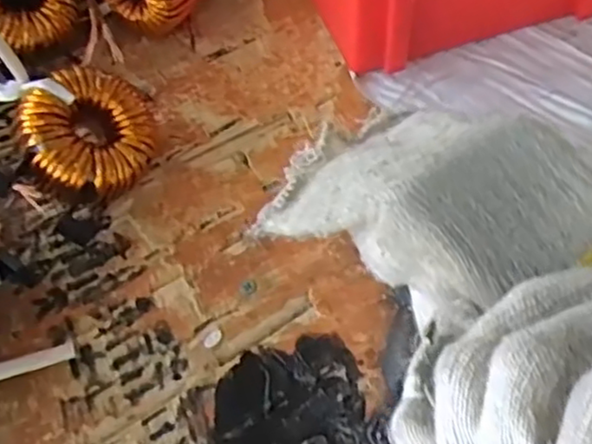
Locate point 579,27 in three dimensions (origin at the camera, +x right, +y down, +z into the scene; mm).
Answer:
(192, -132, 454)

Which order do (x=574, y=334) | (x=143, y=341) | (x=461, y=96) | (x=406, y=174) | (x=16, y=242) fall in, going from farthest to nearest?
(x=461, y=96) → (x=16, y=242) → (x=143, y=341) → (x=406, y=174) → (x=574, y=334)

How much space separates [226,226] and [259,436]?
4.64 inches

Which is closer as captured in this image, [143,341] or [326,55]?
[143,341]

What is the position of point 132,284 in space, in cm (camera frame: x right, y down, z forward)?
(-8.7, 3.3, 36.8)

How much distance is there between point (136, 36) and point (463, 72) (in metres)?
0.221

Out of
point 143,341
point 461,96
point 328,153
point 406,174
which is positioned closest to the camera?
point 406,174

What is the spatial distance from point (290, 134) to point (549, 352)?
266mm

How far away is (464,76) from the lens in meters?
0.434

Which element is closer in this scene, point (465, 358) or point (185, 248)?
point (465, 358)

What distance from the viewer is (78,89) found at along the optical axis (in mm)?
365

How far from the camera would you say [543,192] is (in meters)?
0.247

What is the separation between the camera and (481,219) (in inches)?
9.55

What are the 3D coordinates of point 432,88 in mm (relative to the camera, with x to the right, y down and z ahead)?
(87, -85, 430)

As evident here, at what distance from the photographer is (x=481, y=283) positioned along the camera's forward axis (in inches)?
9.19

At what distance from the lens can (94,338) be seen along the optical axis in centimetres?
35.2

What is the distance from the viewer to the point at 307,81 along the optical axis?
0.444 meters

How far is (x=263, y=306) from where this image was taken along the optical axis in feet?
1.177

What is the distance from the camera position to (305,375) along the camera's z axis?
33.5 centimetres

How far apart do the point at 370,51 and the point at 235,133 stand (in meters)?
0.097

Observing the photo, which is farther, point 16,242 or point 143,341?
point 16,242

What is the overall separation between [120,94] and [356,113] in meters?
0.142

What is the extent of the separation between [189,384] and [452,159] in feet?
0.559
